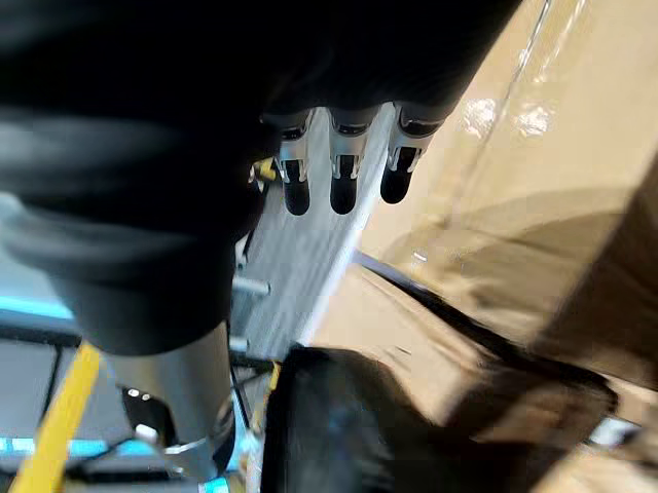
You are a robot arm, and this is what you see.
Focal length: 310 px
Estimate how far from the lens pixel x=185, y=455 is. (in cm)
Somewhere near 9.4cm.
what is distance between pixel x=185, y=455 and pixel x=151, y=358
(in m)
It's about 0.044m.
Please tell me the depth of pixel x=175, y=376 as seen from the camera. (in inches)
3.0in.
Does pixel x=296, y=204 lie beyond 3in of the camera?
Yes
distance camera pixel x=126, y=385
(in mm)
Approximately 76mm.
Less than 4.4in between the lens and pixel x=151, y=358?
Yes
